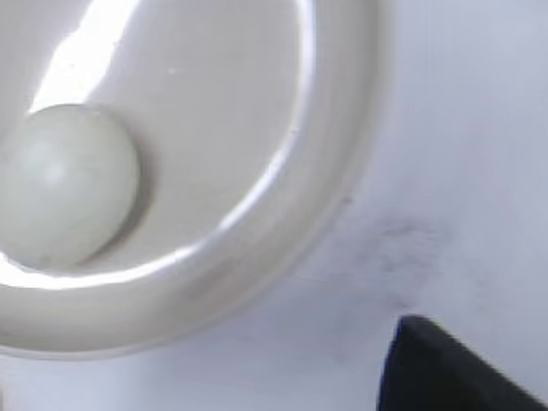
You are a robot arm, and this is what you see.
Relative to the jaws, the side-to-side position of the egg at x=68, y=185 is 3.1cm left.
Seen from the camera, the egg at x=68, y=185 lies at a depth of 25.7cm.
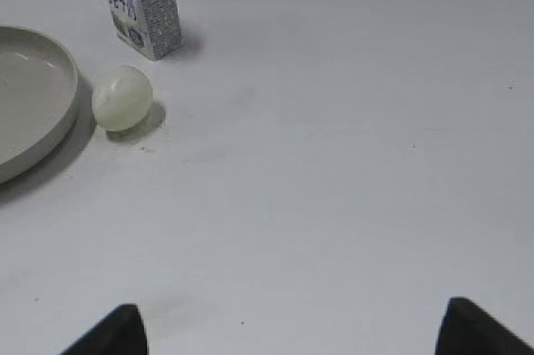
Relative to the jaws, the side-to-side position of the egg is 13.2cm left.
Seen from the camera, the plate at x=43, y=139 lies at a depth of 44.4cm.
